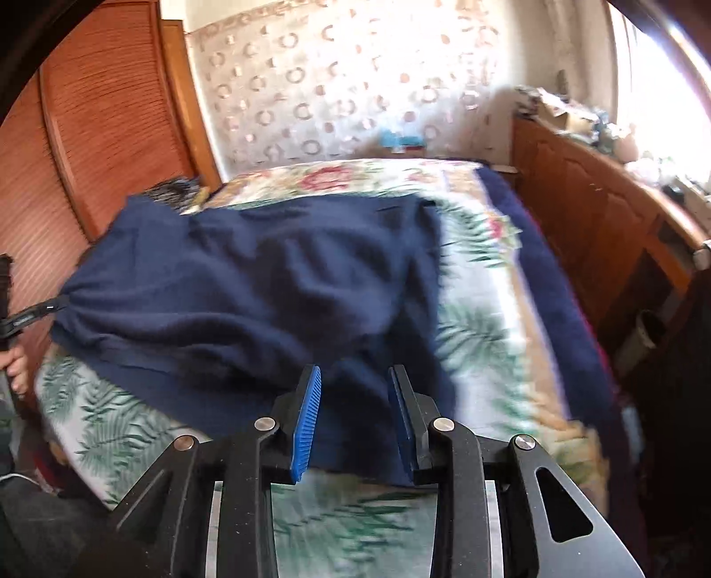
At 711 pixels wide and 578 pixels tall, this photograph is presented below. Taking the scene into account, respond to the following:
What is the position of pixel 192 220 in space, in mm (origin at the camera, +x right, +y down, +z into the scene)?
(-293, -154, 423)

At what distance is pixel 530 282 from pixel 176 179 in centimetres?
87.6

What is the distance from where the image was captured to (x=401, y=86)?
1452 millimetres

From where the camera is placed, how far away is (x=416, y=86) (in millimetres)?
1433

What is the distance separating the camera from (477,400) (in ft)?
0.532

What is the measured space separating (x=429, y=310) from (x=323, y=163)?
1406 mm

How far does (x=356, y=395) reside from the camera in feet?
0.548

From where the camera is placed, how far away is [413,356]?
0.187 meters

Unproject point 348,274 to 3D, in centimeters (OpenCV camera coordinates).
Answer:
(-0.4, -2.7, 24.5)

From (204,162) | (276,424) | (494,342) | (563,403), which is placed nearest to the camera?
(276,424)

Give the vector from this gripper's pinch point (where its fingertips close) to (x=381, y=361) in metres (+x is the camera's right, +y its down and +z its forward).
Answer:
(0.018, 0.003, 0.055)

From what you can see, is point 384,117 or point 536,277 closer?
point 536,277

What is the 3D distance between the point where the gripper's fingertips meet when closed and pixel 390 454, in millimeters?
55

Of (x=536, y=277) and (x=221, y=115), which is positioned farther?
(x=221, y=115)

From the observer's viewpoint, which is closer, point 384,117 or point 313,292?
point 313,292

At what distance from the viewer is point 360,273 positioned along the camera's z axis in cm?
24.6

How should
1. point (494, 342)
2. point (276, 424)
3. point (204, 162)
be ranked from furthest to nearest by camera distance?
1. point (204, 162)
2. point (494, 342)
3. point (276, 424)

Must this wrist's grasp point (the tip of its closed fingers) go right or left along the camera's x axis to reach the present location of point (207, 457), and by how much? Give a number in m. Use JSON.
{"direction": "left", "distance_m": 0.044}

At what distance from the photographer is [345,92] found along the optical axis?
1538 millimetres

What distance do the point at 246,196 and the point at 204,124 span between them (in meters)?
1.314

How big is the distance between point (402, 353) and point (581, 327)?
0.556 meters

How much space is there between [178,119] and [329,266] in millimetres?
1458

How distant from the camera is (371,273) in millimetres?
247

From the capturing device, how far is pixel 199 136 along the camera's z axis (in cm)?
164.4

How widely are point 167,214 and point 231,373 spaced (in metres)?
0.398

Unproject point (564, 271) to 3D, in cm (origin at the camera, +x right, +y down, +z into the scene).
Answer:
(111.9, -17.1, 112.1)

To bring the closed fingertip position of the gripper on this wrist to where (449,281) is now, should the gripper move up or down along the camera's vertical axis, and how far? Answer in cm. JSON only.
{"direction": "up", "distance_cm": 5.7}
